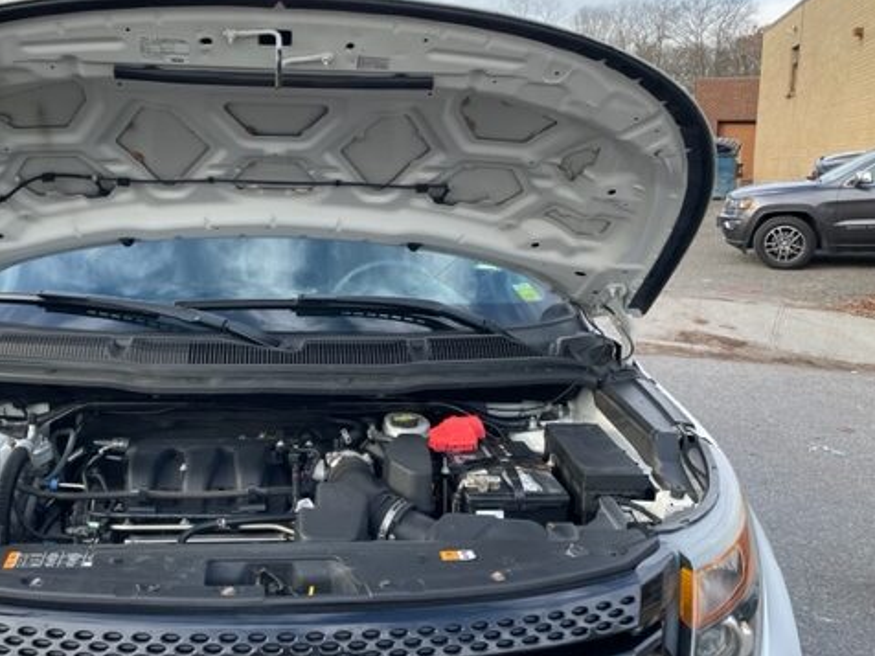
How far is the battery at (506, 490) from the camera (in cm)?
230.5
